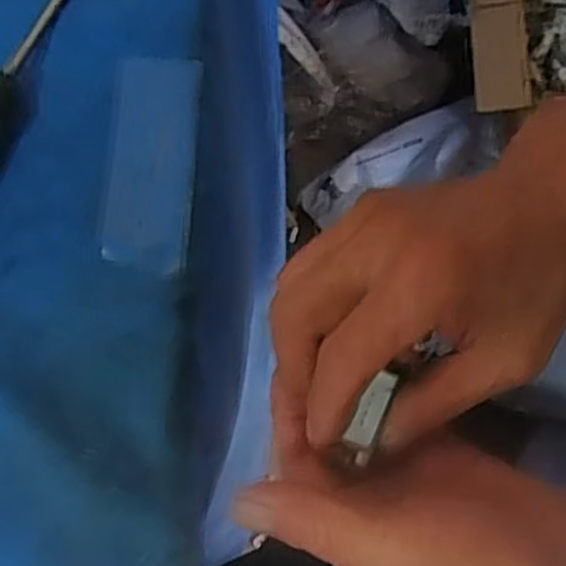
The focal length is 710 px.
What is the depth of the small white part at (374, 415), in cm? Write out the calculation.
Endpoints: (390, 370), (354, 450)
Physical span: about 3.5 cm
Span in pixels = sqrt((390 - 354)^2 + (450 - 370)^2) = 88 px
Distance = focal length * physical span / span in pixels = 710 * 3.5 / 88 = 28.2 cm
